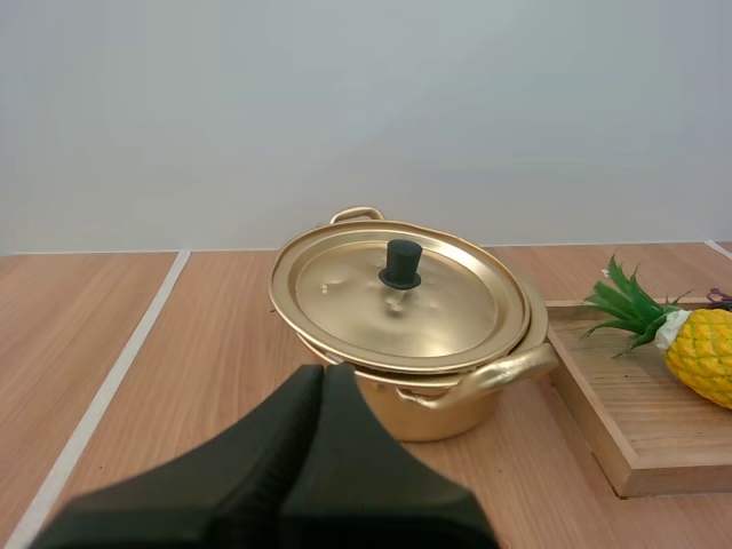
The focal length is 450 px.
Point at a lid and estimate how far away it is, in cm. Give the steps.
Pixel: (420, 303)
Edges: (279, 257), (520, 338)
Apparent size = sqrt((520 - 279)**2 + (338 - 257)**2) = 254 px
Actual size ~ 16.6 cm
Distance = focal length * actual size / apparent size = 450 * 16.6 / 254 = 29.4 cm
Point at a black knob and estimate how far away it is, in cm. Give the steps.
Pixel: (400, 275)
Edges: (399, 288), (401, 239)
Apparent size = sqrt((401 - 399)**2 + (288 - 239)**2) = 49 px
Actual size ~ 3.2 cm
Distance = focal length * actual size / apparent size = 450 * 3.2 / 49 = 29.4 cm
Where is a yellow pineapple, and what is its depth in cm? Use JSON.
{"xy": [694, 340], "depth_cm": 28.4}
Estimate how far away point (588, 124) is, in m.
0.446
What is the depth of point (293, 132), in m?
0.427
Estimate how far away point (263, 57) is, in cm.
39.1
